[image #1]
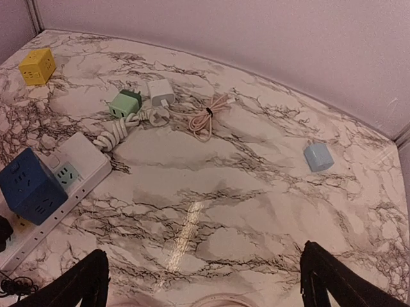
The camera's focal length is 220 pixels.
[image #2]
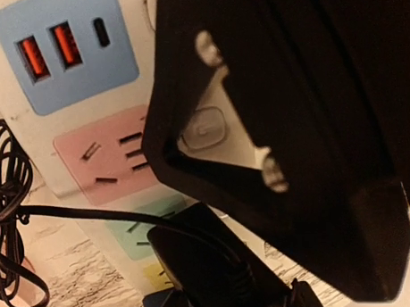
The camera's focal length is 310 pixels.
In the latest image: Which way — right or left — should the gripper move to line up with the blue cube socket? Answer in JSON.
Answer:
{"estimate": "left"}
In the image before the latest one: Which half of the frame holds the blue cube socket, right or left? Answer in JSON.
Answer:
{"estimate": "right"}
